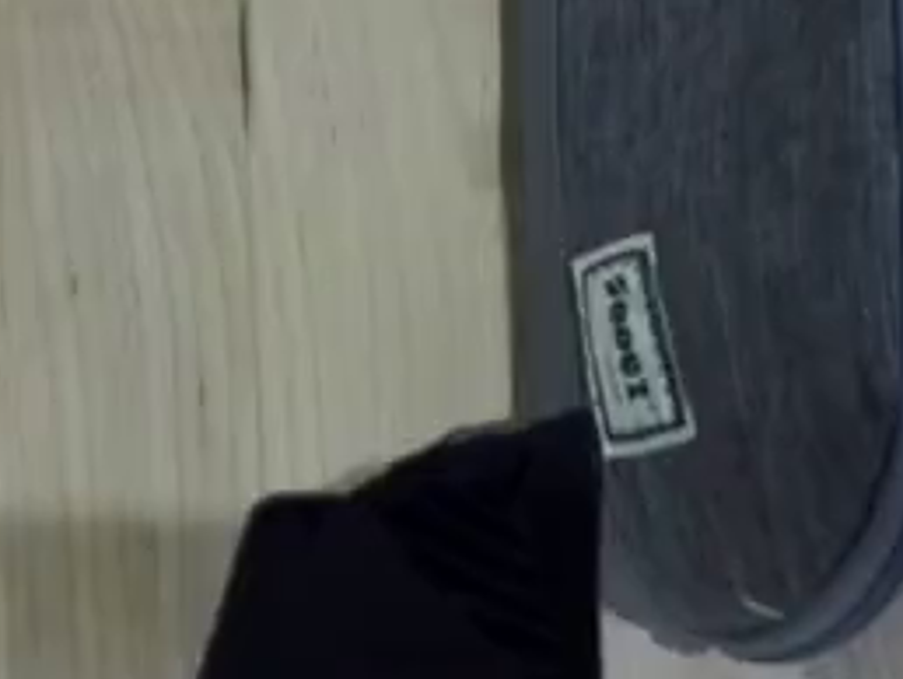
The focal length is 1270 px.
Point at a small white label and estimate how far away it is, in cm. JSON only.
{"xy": [631, 351], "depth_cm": 22.5}
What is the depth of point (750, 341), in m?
0.21
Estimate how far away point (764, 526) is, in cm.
20.9
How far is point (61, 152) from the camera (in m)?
0.25
